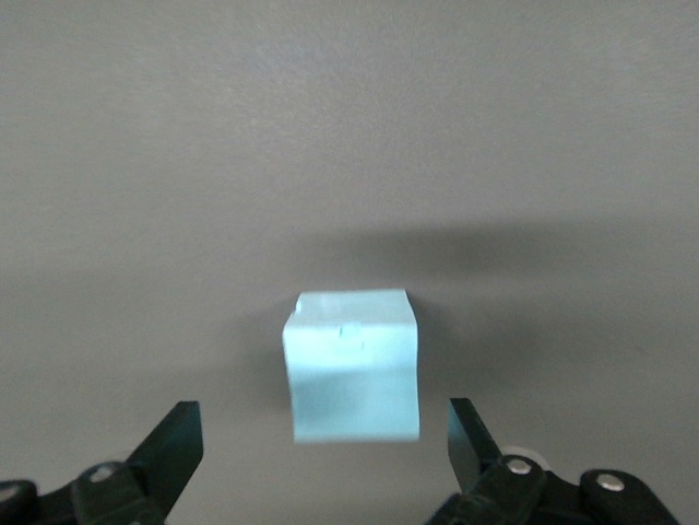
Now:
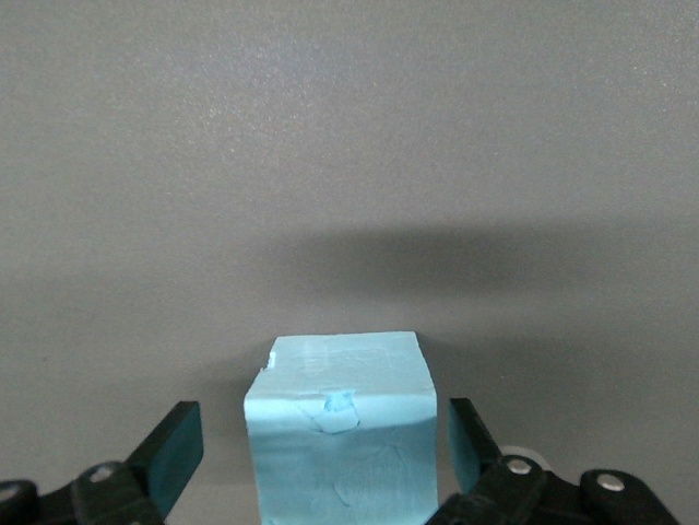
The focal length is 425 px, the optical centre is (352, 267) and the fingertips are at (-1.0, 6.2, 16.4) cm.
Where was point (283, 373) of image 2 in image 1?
[307, 316]
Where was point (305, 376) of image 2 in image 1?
[324, 317]
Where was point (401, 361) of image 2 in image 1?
[393, 308]
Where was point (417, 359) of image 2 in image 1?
[406, 307]
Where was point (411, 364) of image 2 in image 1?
[401, 310]
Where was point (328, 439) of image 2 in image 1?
[341, 357]
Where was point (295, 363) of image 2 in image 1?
[315, 310]
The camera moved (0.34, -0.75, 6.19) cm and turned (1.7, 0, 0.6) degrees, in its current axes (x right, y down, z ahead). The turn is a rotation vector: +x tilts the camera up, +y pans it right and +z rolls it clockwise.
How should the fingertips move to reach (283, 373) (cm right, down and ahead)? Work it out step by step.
In image 1: (307, 316)
Lens distortion: small
Corrected for the turn = (307, 316) rotated by (-1.7, 0, -0.6) degrees = (307, 329)
Disparity in y = 329 - 373 = -44 px
Pixels from centre = 329 - 267 = 62 px
Depth = (focal length * move down - pixels from centre * move ahead) / disparity = (425 * (-0.75) - 62 * 6.19) / (-44) = (-318.75 - 383.78) / (-44) = -702.53 / (-44) = 16.0 cm
Right of the camera = (x - centre x) * depth / focal length = (283 - 352) * 16.0 / 425 = -2.6 cm
Down from the camera = (y - centre y) * depth / focal length = (373 - 267) * 16.0 / 425 = 4.0 cm
From the fingertips = (right, down, depth) - fingertips = (-2.6, 4.0, 16.0) - (-1.0, 6.2, 16.4) = (-1.6, -2.2, -0.4) cm
Between the fingers? no
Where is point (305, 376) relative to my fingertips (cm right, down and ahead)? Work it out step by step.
In image 1: (324, 317)
Lens distortion: small
Corrected for the turn = (324, 317) rotated by (-1.7, 0, -0.6) degrees = (324, 330)
Disparity in y = 330 - 376 = -46 px
Pixels from centre = 330 - 267 = 63 px
Depth = (focal length * move down - pixels from centre * move ahead) / disparity = (425 * (-0.75) - 63 * 6.19) / (-46) = (-318.75 - 389.97) / (-46) = -708.72 / (-46) = 15.4 cm
Right of the camera = (x - centre x) * depth / focal length = (305 - 352) * 15.4 / 425 = -1.7 cm
Down from the camera = (y - centre y) * depth / focal length = (376 - 267) * 15.4 / 425 = 3.9 cm
From the fingertips = (right, down, depth) - fingertips = (-1.7, 3.9, 15.4) - (-1.0, 6.2, 16.4) = (-0.7, -2.3, -1.0) cm
Between the fingers? no
